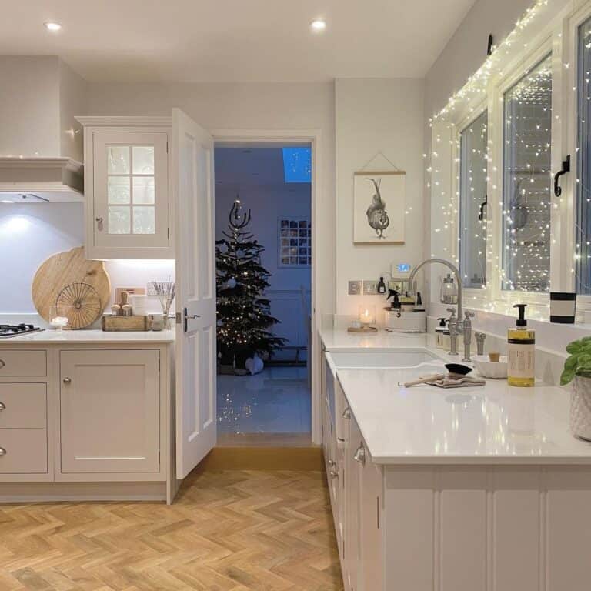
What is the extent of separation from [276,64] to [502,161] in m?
1.49

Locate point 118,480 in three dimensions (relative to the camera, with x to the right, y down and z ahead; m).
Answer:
(-0.97, 1.02, 3.19)

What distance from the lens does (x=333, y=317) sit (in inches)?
147

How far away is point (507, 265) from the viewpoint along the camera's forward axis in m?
2.69

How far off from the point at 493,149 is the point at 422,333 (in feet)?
3.72

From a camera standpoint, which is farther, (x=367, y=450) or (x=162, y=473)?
(x=162, y=473)

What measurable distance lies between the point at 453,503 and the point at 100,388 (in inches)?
97.9

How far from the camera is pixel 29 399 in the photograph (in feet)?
10.4

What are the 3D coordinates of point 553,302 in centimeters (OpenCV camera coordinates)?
(84, 2, 188)

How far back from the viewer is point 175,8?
2.70 m

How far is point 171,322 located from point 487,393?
2417 mm

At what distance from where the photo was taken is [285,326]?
316 inches

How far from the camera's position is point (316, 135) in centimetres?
373

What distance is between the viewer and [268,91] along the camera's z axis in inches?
147

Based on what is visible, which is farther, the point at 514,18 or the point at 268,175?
the point at 268,175

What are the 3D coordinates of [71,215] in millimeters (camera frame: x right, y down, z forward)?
(-1445, -520, 3742)

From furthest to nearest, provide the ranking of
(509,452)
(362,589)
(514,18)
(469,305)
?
(469,305) → (514,18) → (362,589) → (509,452)

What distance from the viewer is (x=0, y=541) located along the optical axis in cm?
272

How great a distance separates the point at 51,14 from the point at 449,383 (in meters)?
2.51

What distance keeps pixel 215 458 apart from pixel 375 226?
1.79 m

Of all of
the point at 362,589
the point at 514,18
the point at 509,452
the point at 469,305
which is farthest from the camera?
the point at 469,305

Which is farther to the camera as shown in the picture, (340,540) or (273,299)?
(273,299)

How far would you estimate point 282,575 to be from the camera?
2387 mm
